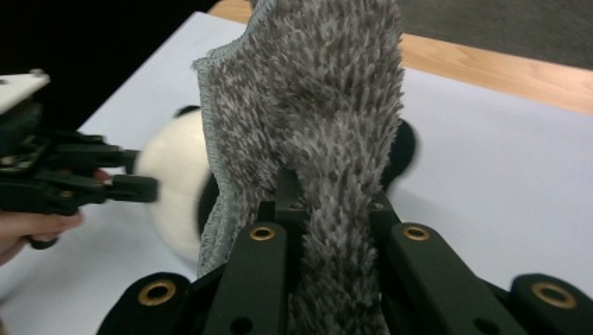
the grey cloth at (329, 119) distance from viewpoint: 0.089 m
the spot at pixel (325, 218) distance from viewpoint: 0.080 m
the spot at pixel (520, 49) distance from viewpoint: 1.059 m
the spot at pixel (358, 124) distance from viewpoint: 0.085 m
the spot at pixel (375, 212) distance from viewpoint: 0.081 m
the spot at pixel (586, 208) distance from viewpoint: 0.242 m
